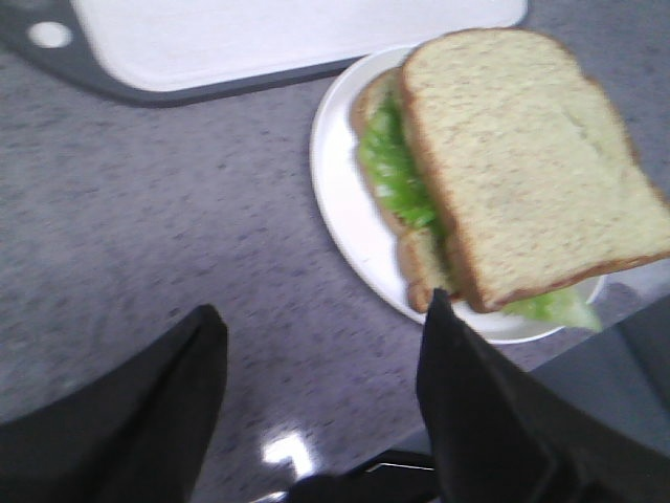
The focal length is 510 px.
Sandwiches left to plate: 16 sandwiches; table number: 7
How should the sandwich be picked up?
Grip it gently across both slices so the bread isn't crushed and the filling stays in.
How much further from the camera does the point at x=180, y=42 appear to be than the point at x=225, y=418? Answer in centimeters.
The distance from the camera to the point at x=180, y=42 exceeds that to the point at x=225, y=418 by 5.1cm.
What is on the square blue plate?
The plate is round and white; it holds a sandwich.
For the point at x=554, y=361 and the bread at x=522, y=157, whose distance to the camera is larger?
Seen from the camera, of the point at x=554, y=361 and the bread at x=522, y=157 the further one is the point at x=554, y=361.
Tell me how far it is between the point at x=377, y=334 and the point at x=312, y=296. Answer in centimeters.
The actual distance between the point at x=377, y=334 and the point at x=312, y=296 is close to 3.9cm.
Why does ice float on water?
Ice is less dense than liquid water, so it floats.
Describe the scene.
A sandwich with green leafy filling sits on a round white plate on a dark grey surface. A flat white item with a dark edge lies at the top of the view. Two dark, blurry gripper fingers reach in from the bottom.
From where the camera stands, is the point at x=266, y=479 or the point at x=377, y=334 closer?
In this photo, of the point at x=266, y=479 and the point at x=377, y=334, the one closer to the camera is the point at x=266, y=479.
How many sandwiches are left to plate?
16 sandwiches
